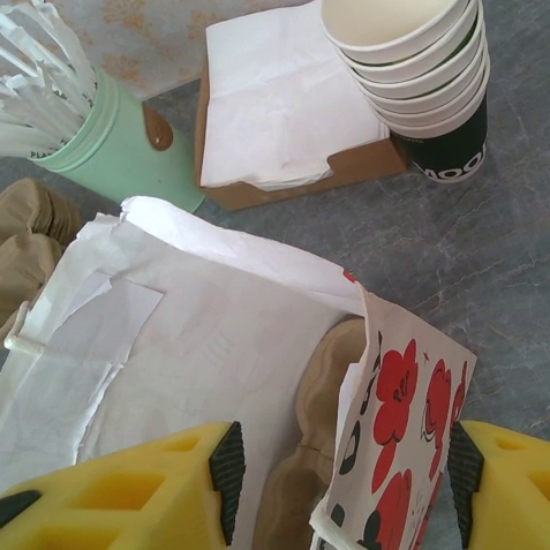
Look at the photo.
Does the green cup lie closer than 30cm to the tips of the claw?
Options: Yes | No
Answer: No
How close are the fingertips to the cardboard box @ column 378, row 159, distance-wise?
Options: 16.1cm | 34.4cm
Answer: 34.4cm
